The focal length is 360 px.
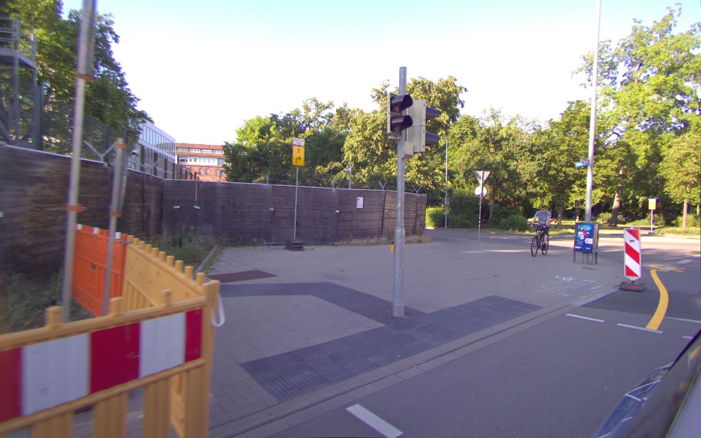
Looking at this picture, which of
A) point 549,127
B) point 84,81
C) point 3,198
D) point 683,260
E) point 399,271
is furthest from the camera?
point 549,127

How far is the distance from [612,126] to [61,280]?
151 feet

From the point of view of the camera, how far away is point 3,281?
4572 mm

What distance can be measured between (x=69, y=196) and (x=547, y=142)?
35.9 meters

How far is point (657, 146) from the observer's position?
117 feet

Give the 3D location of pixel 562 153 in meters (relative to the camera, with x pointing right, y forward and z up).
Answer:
(18.89, 31.66, 5.18)

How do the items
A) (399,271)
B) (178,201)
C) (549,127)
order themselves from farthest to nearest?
1. (549,127)
2. (178,201)
3. (399,271)

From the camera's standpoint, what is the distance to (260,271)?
788 cm

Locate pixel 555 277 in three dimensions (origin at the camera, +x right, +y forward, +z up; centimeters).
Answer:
(494, 854, -143)

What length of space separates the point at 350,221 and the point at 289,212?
253cm

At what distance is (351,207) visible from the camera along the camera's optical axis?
1428 cm

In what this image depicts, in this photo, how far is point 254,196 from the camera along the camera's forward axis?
12625 millimetres

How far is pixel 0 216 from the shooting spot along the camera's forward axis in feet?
14.8

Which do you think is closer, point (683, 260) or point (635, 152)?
point (683, 260)

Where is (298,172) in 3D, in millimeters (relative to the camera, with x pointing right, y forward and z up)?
(-2625, 20241, 2257)

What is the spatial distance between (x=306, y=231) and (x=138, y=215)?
19.5 feet

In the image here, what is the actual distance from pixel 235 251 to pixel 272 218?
2.38 metres

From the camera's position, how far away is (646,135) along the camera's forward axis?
112 feet

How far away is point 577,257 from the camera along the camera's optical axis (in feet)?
38.1

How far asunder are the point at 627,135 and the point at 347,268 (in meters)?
42.8

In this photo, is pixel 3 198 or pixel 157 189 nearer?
pixel 3 198

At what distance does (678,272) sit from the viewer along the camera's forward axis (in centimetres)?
972

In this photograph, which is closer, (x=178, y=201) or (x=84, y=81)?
(x=84, y=81)
